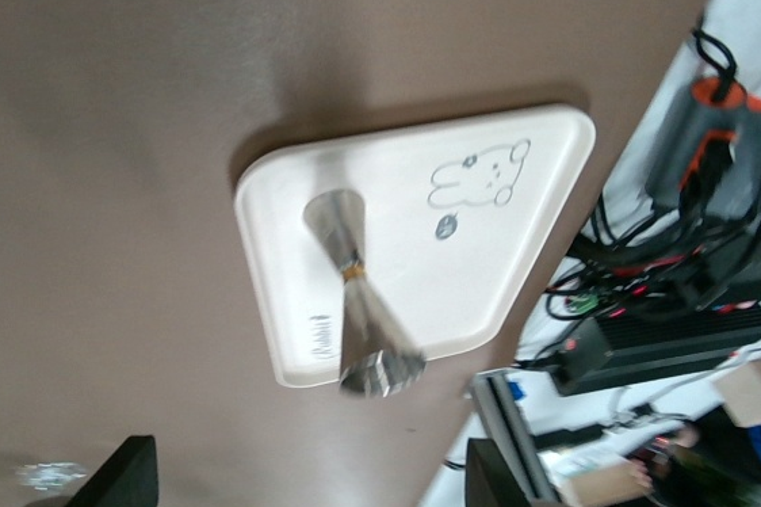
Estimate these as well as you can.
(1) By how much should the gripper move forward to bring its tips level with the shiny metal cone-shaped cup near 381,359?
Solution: About 10 cm
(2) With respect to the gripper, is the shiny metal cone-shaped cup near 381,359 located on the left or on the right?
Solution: Right
